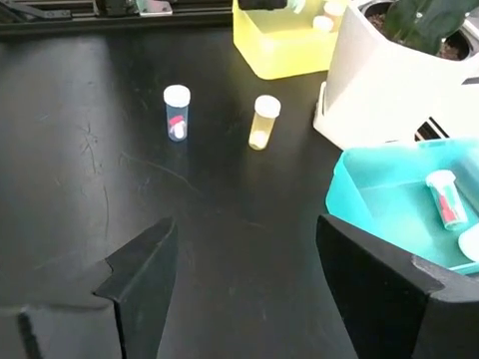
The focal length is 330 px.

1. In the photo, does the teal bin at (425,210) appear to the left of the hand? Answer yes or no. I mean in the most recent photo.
no
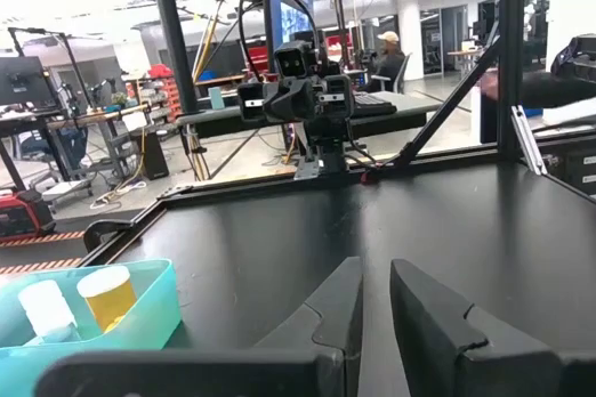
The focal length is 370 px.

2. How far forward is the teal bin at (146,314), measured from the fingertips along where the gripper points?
0.189 m
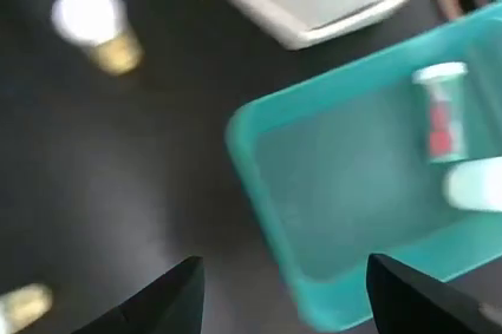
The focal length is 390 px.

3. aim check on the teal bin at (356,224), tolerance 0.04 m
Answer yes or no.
no
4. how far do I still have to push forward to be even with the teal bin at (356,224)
0.146 m
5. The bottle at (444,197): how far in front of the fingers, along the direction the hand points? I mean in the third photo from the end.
0.216 m
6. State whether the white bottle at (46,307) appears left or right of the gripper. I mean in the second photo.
left
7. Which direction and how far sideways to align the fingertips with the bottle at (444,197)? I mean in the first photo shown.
right: 0.223 m
